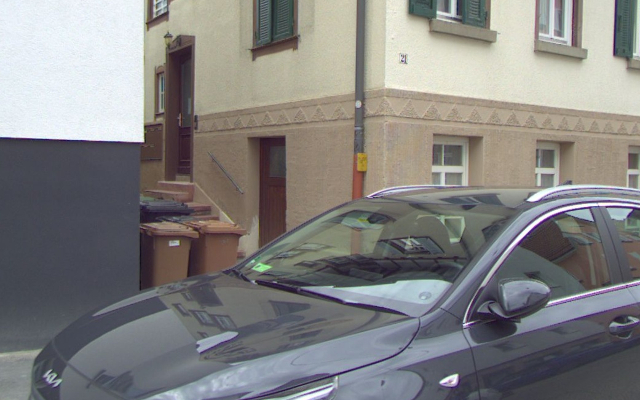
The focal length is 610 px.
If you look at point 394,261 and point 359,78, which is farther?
point 359,78

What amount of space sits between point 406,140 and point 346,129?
2.40ft

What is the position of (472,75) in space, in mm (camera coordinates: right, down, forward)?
(1938, -1552, 8174)

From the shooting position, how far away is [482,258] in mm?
2480

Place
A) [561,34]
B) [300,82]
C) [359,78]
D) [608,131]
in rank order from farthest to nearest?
[608,131] → [561,34] → [300,82] → [359,78]

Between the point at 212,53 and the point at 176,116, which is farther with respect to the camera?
the point at 176,116

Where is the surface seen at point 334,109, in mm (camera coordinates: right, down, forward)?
(162, -1097, 7703)

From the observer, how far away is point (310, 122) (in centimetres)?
808

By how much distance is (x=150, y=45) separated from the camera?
1206 centimetres

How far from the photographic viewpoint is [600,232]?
302 centimetres

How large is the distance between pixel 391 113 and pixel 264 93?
2463 millimetres

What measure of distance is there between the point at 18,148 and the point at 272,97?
479cm

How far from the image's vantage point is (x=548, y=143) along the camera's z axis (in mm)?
9723

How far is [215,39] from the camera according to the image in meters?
10.1

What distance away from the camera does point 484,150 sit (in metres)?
8.35

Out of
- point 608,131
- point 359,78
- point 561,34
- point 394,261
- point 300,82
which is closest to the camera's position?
point 394,261

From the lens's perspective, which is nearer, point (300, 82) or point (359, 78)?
point (359, 78)

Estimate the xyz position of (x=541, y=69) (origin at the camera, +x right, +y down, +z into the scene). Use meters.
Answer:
(3.10, -1.79, 9.11)

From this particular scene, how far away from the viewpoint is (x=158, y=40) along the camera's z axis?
1179cm

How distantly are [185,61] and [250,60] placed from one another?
313 centimetres

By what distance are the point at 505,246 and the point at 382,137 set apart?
466cm

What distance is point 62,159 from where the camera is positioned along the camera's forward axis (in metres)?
4.69

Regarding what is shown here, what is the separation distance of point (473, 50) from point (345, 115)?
1.93 m
